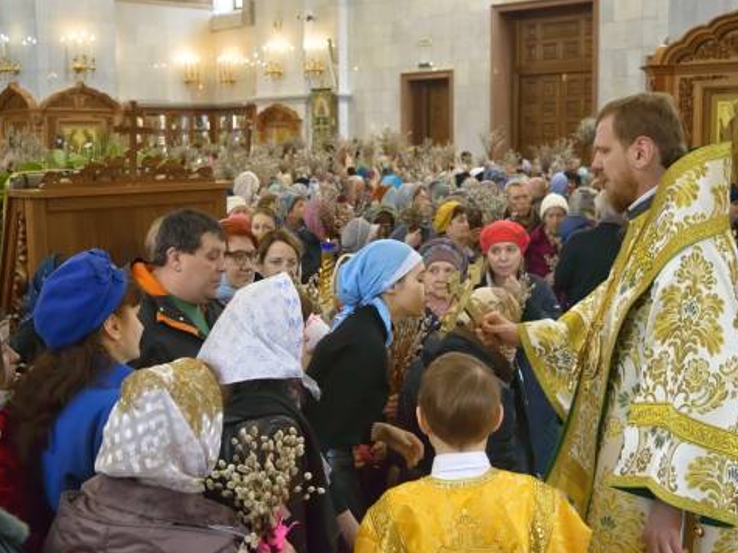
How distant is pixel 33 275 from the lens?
18.3 ft

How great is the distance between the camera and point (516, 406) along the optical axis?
4330mm

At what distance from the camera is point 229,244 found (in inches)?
222

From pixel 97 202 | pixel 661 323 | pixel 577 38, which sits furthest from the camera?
pixel 577 38

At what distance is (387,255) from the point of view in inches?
164

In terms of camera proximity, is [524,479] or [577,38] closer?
[524,479]

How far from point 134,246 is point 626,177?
3904mm

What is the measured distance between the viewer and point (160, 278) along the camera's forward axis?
4.25 m

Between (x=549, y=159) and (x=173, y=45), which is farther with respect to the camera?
(x=173, y=45)

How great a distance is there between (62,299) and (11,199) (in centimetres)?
303

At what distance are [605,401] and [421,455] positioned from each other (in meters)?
1.05

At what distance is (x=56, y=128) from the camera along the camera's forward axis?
22.4 meters

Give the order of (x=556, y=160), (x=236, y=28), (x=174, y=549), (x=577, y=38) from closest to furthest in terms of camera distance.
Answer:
(x=174, y=549) < (x=556, y=160) < (x=577, y=38) < (x=236, y=28)

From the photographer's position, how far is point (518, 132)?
2243cm

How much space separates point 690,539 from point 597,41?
1818 centimetres

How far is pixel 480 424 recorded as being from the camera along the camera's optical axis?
2768mm

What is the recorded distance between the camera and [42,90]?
2282 centimetres

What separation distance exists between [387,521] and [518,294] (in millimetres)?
2875

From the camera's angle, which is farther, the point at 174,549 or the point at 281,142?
the point at 281,142

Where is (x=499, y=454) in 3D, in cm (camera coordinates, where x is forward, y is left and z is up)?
(392, -52, -71)

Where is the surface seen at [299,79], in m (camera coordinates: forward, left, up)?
(24.69, 1.76, 4.95)

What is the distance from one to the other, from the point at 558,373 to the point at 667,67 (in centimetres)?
1112

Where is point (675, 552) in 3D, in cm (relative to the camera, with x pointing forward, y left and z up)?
(271, -84, -75)
